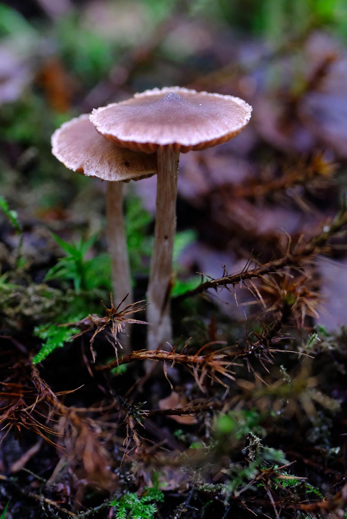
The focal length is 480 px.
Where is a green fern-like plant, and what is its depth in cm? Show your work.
Position in the image: (81, 265)
Edge pixels: (53, 236), (109, 278)
Size in the image = sqrt((109 - 53)^2 + (278 - 236)^2) = 70 px
True size ≈ 2.0 cm
Depth = focal length * true size / size in the image = 480 * 2.0 / 70 = 13.7 cm
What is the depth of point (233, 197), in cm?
17.2
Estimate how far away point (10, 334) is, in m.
0.123
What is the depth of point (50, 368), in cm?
12.1
